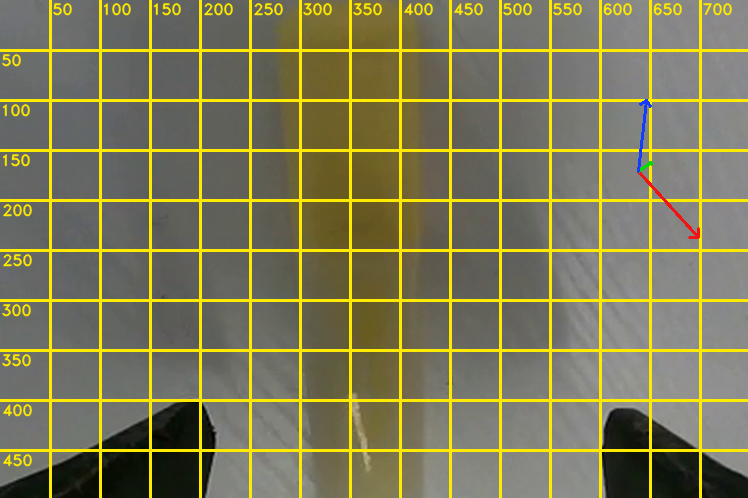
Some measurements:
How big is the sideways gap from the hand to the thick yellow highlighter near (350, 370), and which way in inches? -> 0.5 to the left
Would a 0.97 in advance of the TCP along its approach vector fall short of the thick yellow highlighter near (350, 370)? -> Nope.
